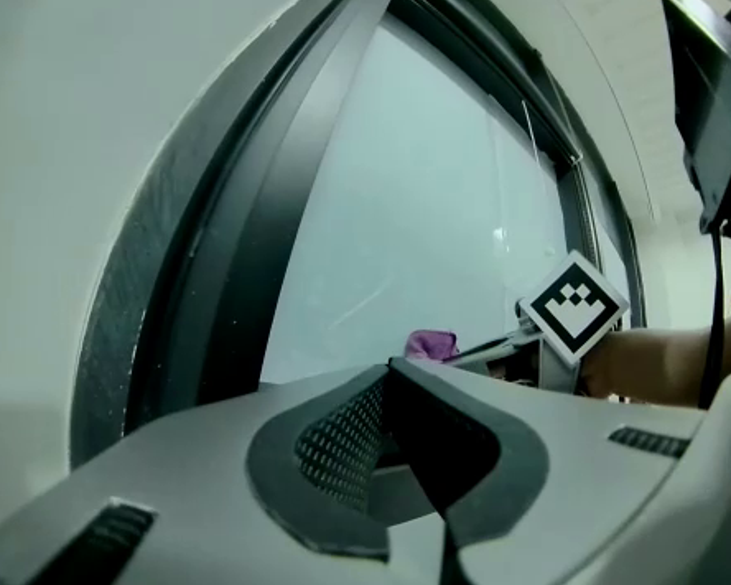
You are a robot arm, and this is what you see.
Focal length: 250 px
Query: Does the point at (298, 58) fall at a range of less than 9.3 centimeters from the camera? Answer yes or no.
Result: no
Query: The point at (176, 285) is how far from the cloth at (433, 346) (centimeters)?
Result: 25.3
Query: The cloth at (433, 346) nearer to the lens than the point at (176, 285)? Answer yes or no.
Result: no
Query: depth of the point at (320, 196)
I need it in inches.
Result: 10.0
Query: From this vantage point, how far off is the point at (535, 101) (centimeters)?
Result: 45.2
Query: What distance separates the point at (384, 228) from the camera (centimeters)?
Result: 29.6
